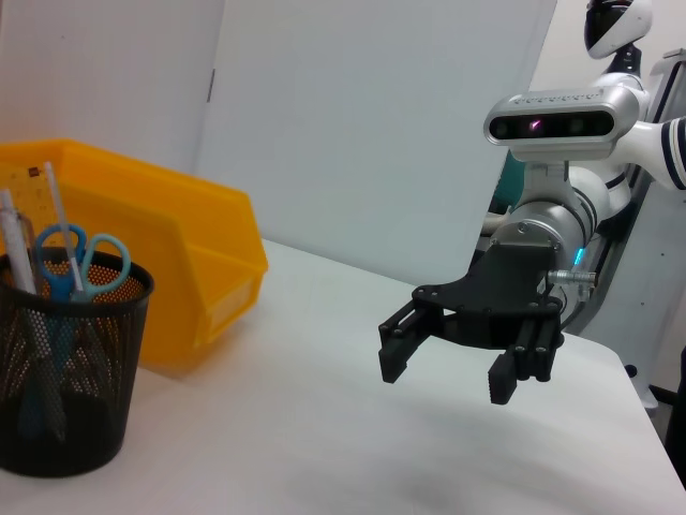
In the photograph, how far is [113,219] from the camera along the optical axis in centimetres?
46.5

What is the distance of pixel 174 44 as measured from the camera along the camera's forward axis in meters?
0.76

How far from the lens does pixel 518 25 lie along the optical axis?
78.3cm

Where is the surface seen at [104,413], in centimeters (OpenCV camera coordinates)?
(-12.9, 8.5, 36.7)

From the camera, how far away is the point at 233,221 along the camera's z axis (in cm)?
58.3

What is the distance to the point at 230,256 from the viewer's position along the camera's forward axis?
1.940 ft

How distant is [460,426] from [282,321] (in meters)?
0.20

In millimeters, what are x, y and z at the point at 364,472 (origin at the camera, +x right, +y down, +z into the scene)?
(19, 140, 431)

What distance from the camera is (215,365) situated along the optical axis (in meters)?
0.52

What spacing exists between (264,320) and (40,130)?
26.2 cm

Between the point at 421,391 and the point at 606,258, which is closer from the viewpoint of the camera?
the point at 421,391

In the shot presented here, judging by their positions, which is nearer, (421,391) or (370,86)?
(421,391)

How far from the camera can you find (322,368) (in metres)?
0.56

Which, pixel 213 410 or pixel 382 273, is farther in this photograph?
pixel 382 273

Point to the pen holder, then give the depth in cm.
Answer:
[64, 374], 34.4 cm

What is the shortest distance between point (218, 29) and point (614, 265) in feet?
5.00

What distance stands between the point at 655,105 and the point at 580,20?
1.793 feet

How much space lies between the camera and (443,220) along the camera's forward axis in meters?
0.86
